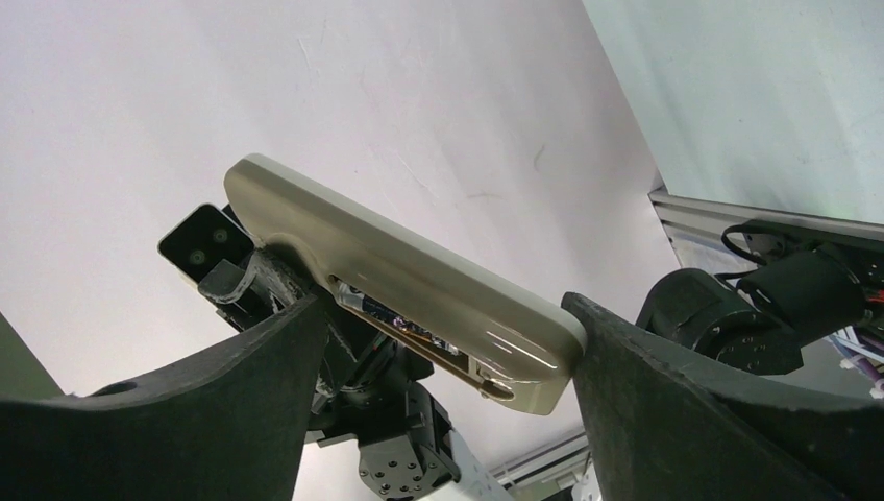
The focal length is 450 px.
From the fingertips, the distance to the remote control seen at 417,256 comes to 3.1 centimeters.
